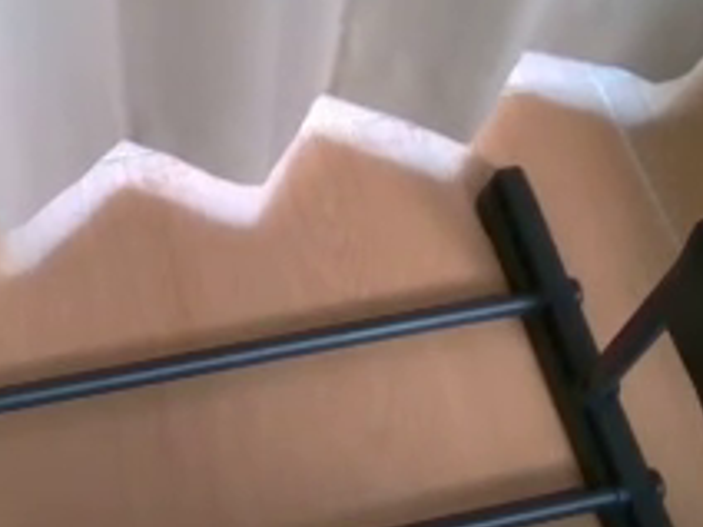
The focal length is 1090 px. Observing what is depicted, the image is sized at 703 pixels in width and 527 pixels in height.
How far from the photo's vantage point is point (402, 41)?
87.4cm

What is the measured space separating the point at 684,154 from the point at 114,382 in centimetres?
55.2

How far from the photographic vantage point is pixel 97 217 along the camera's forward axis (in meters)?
0.901

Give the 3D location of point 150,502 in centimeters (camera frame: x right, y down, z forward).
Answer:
(-14.8, 17.5, 77.6)

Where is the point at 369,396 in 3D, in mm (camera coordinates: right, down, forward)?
(12, 103, 846)

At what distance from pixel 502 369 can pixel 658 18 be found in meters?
0.324

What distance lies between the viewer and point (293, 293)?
2.914ft

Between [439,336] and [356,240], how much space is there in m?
0.110

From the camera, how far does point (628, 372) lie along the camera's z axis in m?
0.889

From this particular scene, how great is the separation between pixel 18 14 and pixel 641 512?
551mm

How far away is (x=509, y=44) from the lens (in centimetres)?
85.5

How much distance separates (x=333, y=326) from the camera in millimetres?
864

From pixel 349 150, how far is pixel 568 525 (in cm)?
36.8

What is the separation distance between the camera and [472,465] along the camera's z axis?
0.828 meters

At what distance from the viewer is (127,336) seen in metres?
0.847

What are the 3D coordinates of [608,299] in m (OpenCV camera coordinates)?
(0.206, 0.031, 0.925)

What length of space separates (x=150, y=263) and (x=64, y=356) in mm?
110

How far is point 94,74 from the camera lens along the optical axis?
80.1cm
